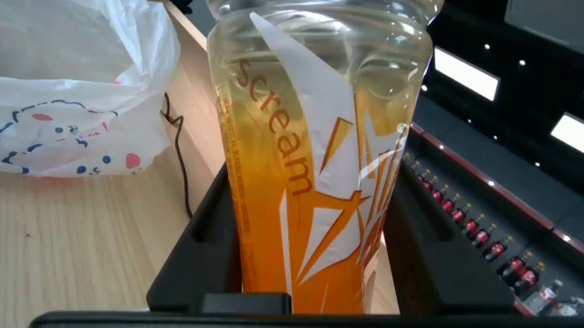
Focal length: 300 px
hey which is further back, the surface at 14,211 or the surface at 520,267
Answer:
the surface at 520,267
The surface at 132,256 and the surface at 115,283: which one is nearer to the camera?
Answer:
the surface at 115,283
What's the range from the camera to the surface at 57,148?
Answer:
around 217 millimetres
Estimate how far the surface at 58,209 lies from the surface at 520,267 in the physical scene.
Answer:
around 1790 millimetres
What's the depth to the surface at 58,209?
Answer:
around 200 millimetres
Tell me the distance between the camera and the surface at 82,108.
Answer:
around 209 millimetres
